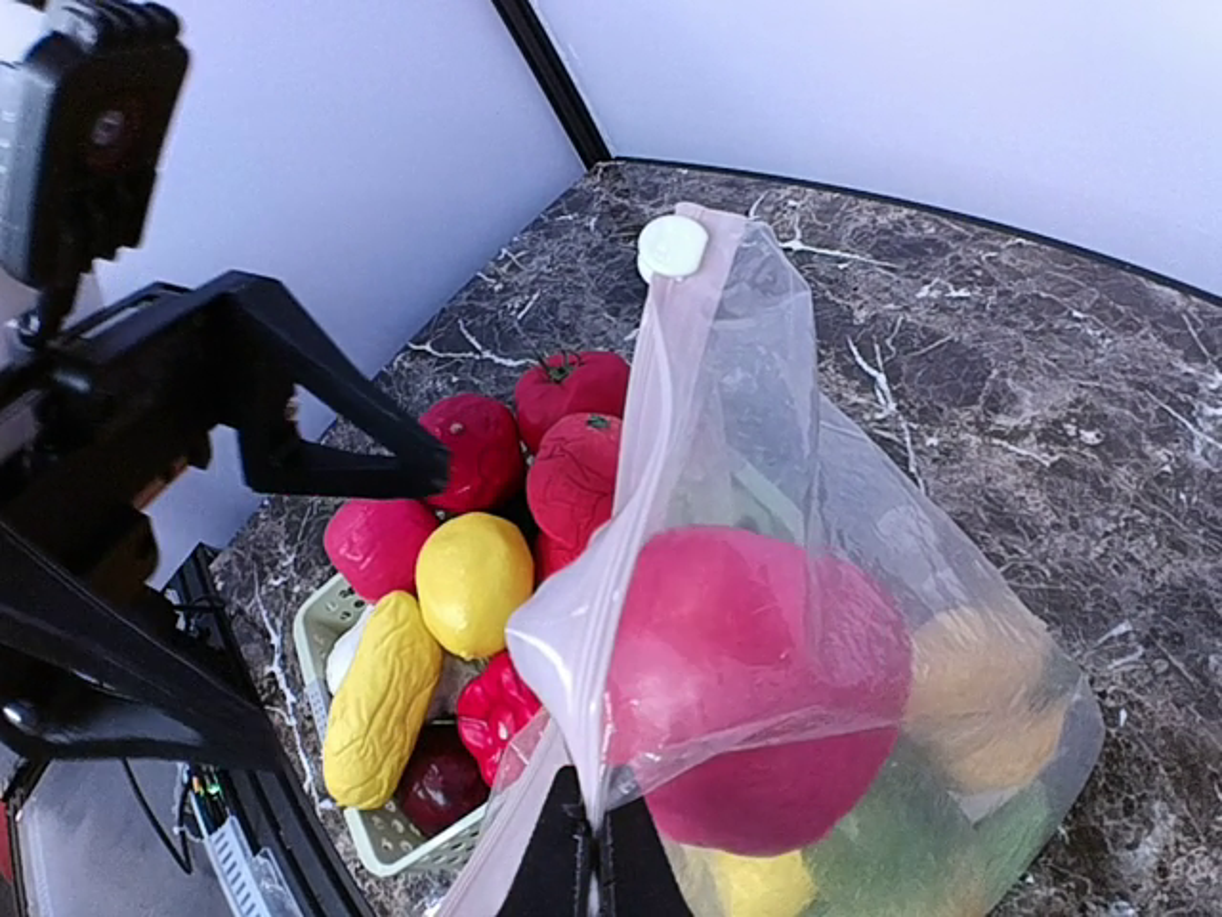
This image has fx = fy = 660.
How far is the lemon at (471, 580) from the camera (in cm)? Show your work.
Real size ≈ 7.4 cm
Endpoints: (441, 644), (501, 518)
Size in pixels = √((501 - 441)² + (644 - 518)²) = 140 px
Distance = focal length · real size / size in pixels = 660 · 7.4 / 140 = 34.9 cm
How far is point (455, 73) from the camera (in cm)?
67.6
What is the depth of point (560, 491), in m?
0.32
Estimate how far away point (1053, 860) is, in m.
0.22
